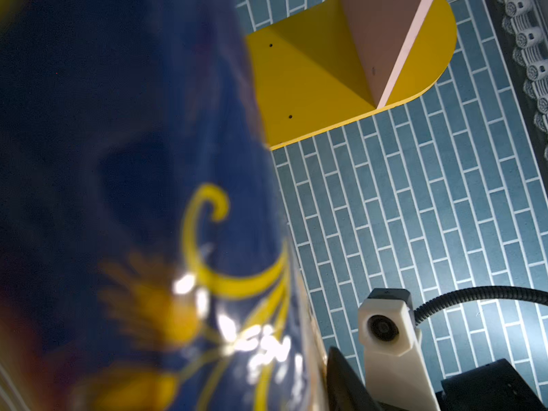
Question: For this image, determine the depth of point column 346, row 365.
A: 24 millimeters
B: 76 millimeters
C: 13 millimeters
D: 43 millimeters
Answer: B

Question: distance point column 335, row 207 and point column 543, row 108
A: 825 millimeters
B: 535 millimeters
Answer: B

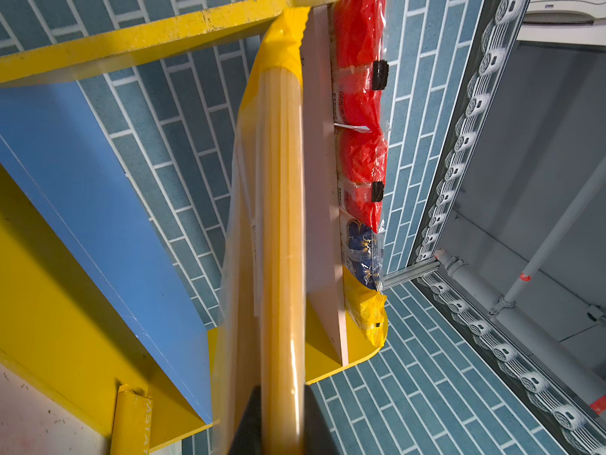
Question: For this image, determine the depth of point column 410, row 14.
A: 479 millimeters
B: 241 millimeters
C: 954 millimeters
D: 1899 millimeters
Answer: A

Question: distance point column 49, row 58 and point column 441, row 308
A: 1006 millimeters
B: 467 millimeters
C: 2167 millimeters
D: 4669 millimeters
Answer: A

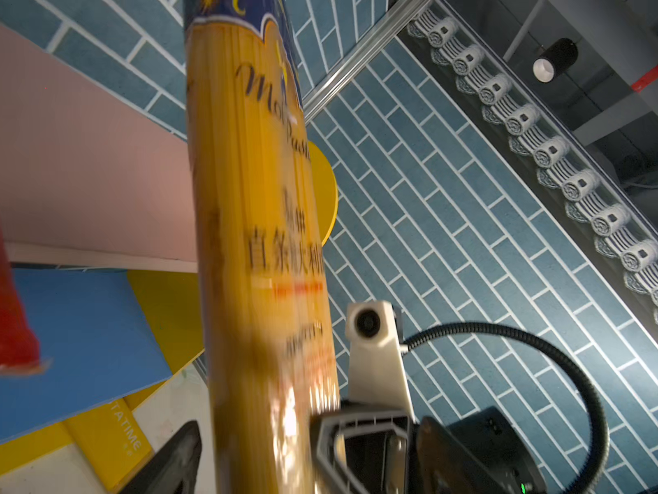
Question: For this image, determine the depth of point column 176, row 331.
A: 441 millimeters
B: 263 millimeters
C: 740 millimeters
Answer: A

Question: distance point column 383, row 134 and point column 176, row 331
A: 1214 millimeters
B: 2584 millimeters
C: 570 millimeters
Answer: C

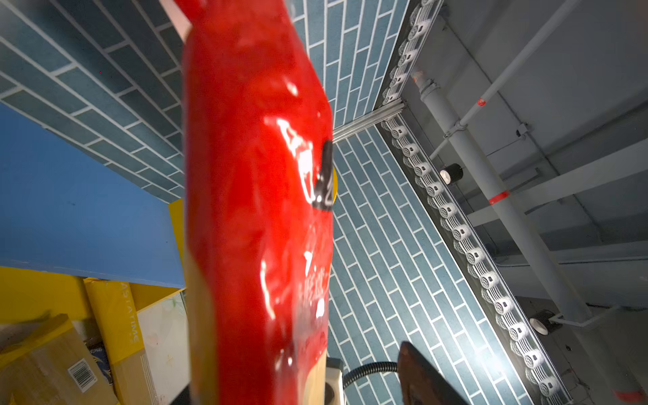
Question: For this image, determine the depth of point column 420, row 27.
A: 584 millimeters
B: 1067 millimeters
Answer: A

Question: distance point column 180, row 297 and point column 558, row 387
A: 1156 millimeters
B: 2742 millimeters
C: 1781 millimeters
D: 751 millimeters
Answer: A

